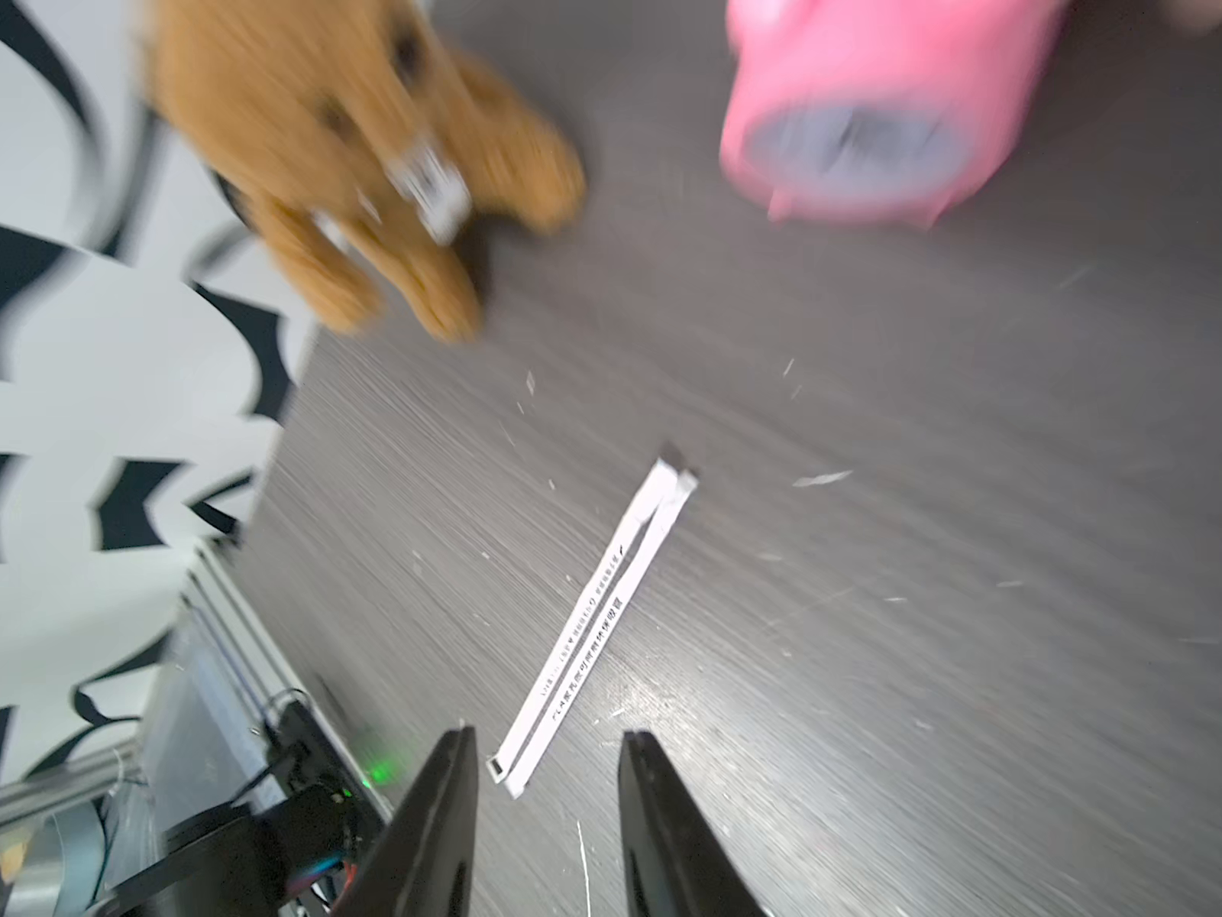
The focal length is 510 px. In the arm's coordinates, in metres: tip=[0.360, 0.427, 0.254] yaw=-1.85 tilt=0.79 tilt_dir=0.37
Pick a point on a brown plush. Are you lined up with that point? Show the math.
Brown plush: at (305, 90)
Spot straight below the gripper: (559, 755)
Error right in the image ≈ -0.129 m
Error up in the image ≈ 0.200 m
Image right, in the arm's axes = (cos(yaw), sin(yaw)) = (cos(-1.85), sin(-1.85)) = (-0.276, -0.961)
Image up, in the arm's axes = (-sin(yaw), cos(yaw)) = (0.961, -0.276)
Move = error right × image right + error up × image up = -0.129 × (-0.276, -0.961) + 0.200 × (0.961, -0.276) = (0.228, 0.069) m
New position = tip + move = (0.360, 0.427) + (0.228, 0.069) = (0.588, 0.496) m
Distance to move = √(0.228² + 0.069²) = 0.238 m
Lined up (within 0.02 m)? 0.238 ≥ 0.02, so no
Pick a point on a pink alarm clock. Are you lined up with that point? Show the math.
Pink alarm clock: at (881, 93)
Spot straight below the gripper: (559, 755)
Error right in the image ≈ 0.063 m
Error up in the image ≈ 0.175 m
Image right, in the arm's axes = (cos(yaw), sin(yaw)) = (cos(-1.85), sin(-1.85)) = (-0.276, -0.961)
Image up, in the arm's axes = (-sin(yaw), cos(yaw)) = (0.961, -0.276)
Move = error right × image right + error up × image up = 0.063 × (-0.276, -0.961) + 0.175 × (0.961, -0.276) = (0.151, -0.109) m
New position = tip + move = (0.360, 0.427) + (0.151, -0.109) = (0.511, 0.318) m
Distance to move = √(0.151² + (-0.109)²) = 0.186 m
Lined up (within 0.02 m)? 0.186 ≥ 0.02, so no
